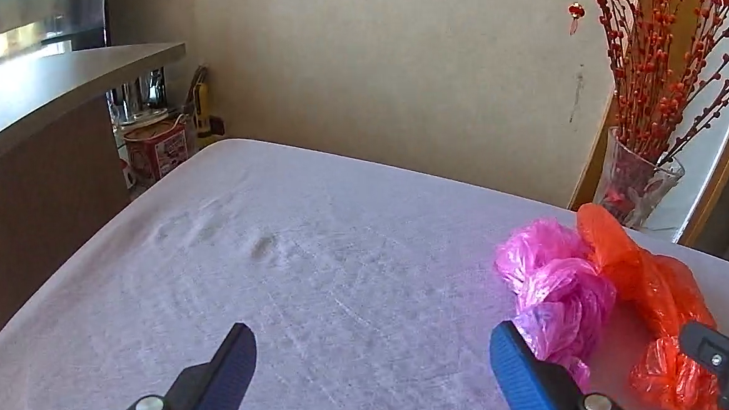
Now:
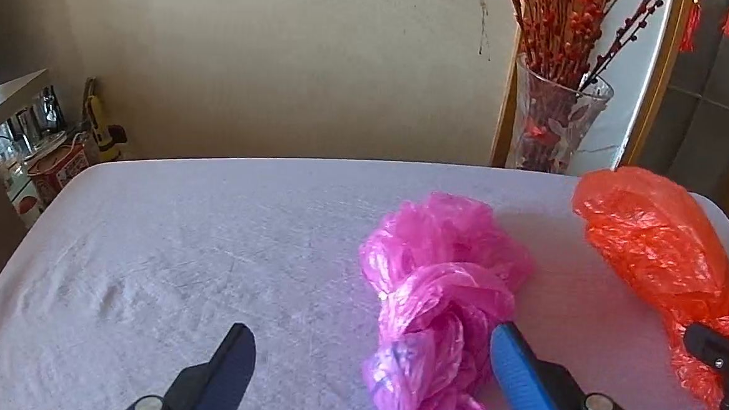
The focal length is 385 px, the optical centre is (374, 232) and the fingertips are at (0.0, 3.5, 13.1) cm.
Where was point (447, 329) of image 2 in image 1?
[570, 305]
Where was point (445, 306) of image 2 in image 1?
[573, 287]
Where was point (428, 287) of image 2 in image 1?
[564, 270]
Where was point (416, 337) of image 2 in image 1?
[552, 305]
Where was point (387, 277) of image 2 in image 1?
[524, 267]
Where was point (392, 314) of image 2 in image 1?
[532, 289]
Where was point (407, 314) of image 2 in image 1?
[546, 287]
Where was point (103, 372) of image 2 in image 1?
[253, 305]
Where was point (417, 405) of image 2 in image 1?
[548, 355]
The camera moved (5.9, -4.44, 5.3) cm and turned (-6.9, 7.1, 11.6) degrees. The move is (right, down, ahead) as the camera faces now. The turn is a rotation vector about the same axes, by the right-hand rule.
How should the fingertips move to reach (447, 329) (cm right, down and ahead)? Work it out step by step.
Same point in image 1: (570, 305)
Lens distortion: large, but it has little effect on this depth
With the camera's turn undone = (570, 305) rotated by (6.9, -7.1, -11.6) degrees = (517, 222)
Shift in y = 222 - 329 = -107 px
Pixels from centre = 222 - 232 = -10 px
Depth = (focal length * move down - pixels from centre * move ahead) / shift = (385 * (-4.44) - (-10) * 5.3) / (-107) = (-1709.4 - (-53)) / (-107) = -1656.4 / (-107) = 15.5 cm
Right of the camera ≈ 3.1 cm
Down from the camera ≈ 4.0 cm
Offset = (right, down, depth) - fingertips = (3.1, 4.0, 15.5) - (0.0, 3.5, 13.1) = (3.1, 0.5, 2.4) cm
Would closing now pinch that exact spot? no
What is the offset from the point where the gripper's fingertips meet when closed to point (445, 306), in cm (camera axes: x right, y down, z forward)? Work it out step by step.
Same point in image 1: (573, 287)
Lens distortion: large, but it has little effect on this depth
With the camera's turn undone = (573, 287) rotated by (6.9, -7.1, -11.6) degrees = (517, 205)
Shift in y = 205 - 306 = -101 px
Pixels from centre = 205 - 232 = -27 px
Depth = (focal length * move down - pixels from centre * move ahead) / shift = (385 * (-4.44) - (-27) * 5.3) / (-101) = (-1709.4 - (-143.1)) / (-101) = -1566.3 / (-101) = 15.5 cm
Right of the camera = (x - centre x) * depth / focal length = (445 - 374) * 15.5 / 385 = 2.9 cm
Down from the camera = (y - centre y) * depth / focal length = (306 - 232) * 15.5 / 385 = 3.0 cm
Offset = (right, down, depth) - fingertips = (2.9, 3.0, 15.5) - (0.0, 3.5, 13.1) = (2.9, -0.5, 2.4) cm
Would closing now pinch that exact spot? no
